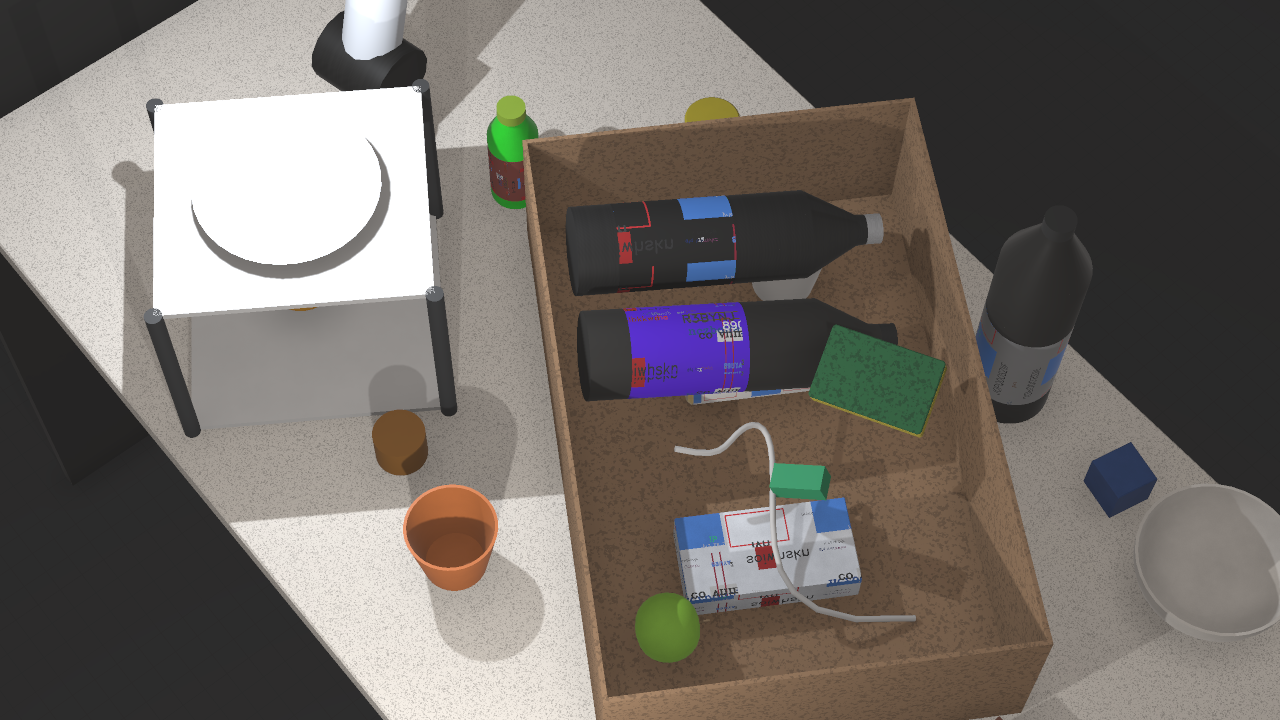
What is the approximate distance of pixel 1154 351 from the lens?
3.165 metres

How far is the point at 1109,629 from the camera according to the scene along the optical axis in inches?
83.01

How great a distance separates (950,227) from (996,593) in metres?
1.257

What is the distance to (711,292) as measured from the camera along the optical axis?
2.288m

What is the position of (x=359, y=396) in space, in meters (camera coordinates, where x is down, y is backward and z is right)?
(0.037, -2.215, -0.285)

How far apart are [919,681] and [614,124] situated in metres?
0.759

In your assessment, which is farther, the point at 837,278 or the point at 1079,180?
the point at 1079,180

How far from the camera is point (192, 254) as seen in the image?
203.9cm

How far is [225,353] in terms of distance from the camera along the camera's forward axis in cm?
223.8

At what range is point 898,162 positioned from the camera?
2300 millimetres

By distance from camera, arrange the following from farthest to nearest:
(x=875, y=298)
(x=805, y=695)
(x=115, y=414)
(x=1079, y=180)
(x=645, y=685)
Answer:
1. (x=1079, y=180)
2. (x=115, y=414)
3. (x=875, y=298)
4. (x=645, y=685)
5. (x=805, y=695)

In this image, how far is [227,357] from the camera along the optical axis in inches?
88.00

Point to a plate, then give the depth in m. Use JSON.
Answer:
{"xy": [286, 186], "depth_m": 2.074}

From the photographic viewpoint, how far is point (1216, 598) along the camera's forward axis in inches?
83.55

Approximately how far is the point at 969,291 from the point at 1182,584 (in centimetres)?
38.3

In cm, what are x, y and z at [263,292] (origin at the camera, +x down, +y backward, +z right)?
(-6.3, -202.0, -34.9)

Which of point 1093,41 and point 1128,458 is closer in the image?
point 1128,458

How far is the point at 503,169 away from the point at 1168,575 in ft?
2.594
